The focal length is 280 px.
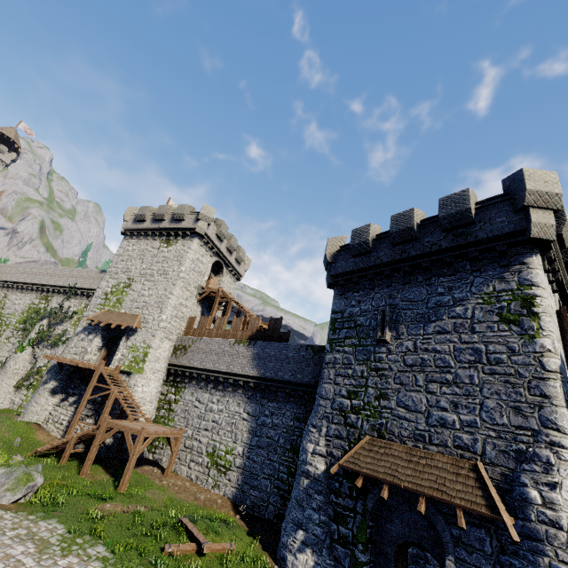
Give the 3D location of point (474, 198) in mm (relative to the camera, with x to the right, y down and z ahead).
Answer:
(8971, -4036, 13383)

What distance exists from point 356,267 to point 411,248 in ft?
10.7

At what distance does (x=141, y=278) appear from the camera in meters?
28.1

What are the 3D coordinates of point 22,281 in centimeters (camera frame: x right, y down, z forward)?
(-3417, -29, 3712)

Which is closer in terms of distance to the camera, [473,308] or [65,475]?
[473,308]

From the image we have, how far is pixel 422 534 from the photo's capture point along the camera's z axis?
398 inches

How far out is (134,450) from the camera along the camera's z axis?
642 inches

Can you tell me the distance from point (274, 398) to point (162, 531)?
28.3 feet

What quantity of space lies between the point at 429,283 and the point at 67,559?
17680mm

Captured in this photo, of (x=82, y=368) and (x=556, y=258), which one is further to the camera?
(x=82, y=368)

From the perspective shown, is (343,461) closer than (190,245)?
Yes

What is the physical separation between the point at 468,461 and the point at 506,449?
1.26 m

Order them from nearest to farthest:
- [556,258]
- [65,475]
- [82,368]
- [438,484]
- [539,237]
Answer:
[438,484]
[539,237]
[556,258]
[65,475]
[82,368]

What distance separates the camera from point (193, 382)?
2344cm

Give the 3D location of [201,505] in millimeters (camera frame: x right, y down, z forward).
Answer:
(-4908, 13096, 16797)

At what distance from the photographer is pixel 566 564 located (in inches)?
287

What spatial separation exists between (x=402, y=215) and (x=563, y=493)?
39.8 ft

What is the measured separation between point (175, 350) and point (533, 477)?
24656mm

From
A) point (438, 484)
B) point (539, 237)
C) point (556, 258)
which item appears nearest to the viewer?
point (438, 484)

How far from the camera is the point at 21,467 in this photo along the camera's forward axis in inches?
549

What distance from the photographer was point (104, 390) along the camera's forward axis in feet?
76.7

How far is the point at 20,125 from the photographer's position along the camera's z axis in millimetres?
75562

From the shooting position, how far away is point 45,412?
2381 cm
